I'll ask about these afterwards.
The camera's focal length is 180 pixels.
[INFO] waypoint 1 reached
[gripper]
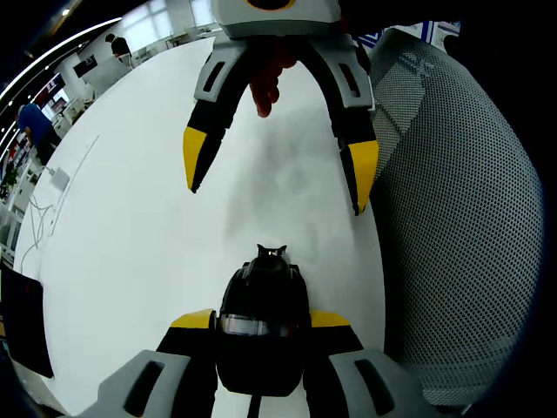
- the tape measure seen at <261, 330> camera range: 0.069m
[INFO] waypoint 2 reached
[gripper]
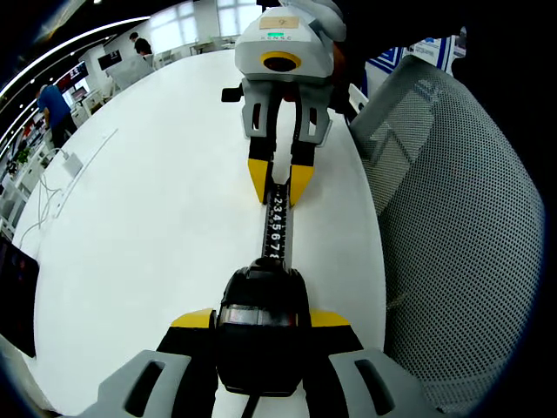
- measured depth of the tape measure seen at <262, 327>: 0.072m
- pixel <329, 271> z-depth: 0.165m
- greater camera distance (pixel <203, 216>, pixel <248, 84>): pixel <203, 216>
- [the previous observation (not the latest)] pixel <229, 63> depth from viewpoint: 0.098m
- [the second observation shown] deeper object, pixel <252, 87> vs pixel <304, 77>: pixel <252, 87>
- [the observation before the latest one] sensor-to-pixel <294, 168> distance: 0.210m
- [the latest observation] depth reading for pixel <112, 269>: 0.161m
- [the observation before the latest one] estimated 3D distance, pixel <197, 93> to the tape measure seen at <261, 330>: 0.160m
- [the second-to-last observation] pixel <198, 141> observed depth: 0.122m
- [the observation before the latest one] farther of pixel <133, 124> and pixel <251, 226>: pixel <133, 124>
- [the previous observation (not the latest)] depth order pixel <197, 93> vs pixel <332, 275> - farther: pixel <332, 275>
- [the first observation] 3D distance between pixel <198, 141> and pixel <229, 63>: 0.066m
